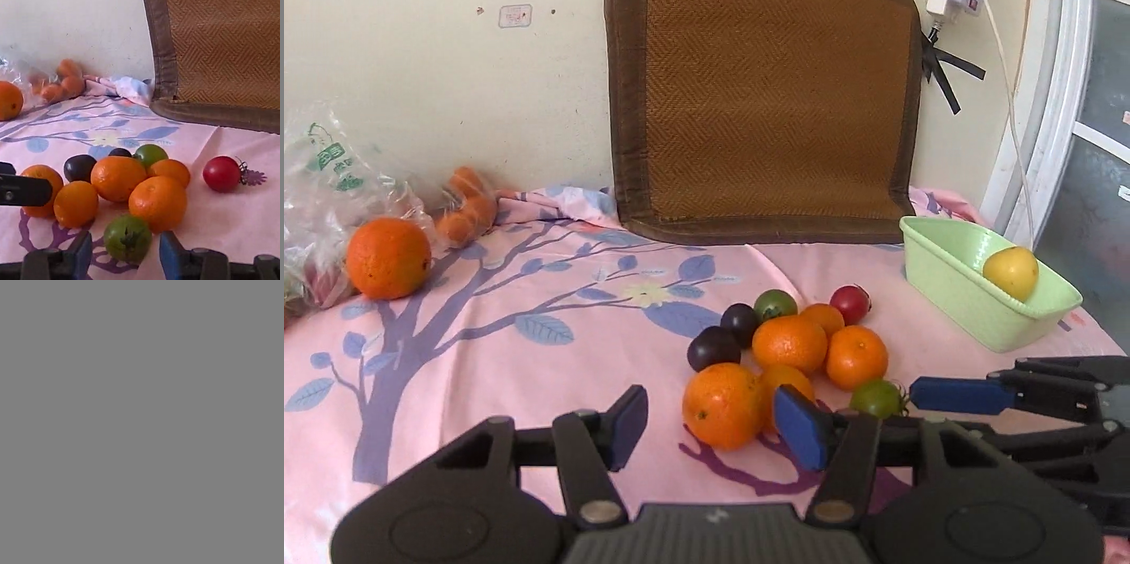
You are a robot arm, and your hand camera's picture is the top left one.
- the spot at x=74, y=215 camera depth: 19.1 centimeters
- deeper object, the green tomato at x=127, y=238 vs the spot at x=129, y=125: the spot at x=129, y=125
- estimated depth of the spot at x=119, y=45: 47.9 centimeters
